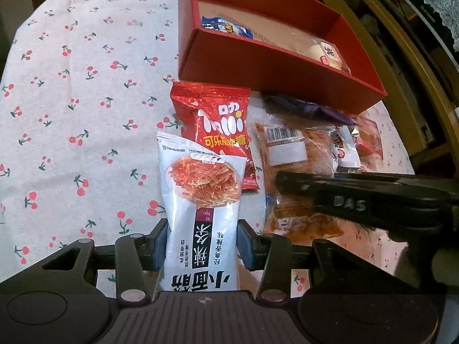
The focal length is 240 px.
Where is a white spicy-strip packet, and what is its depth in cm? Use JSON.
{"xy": [201, 182], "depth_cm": 14.5}
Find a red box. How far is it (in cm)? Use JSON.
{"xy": [215, 57], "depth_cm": 20.4}
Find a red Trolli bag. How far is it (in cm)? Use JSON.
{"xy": [211, 111], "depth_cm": 20.6}
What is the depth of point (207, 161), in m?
0.152
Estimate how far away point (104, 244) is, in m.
0.163
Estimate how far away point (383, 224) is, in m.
0.096
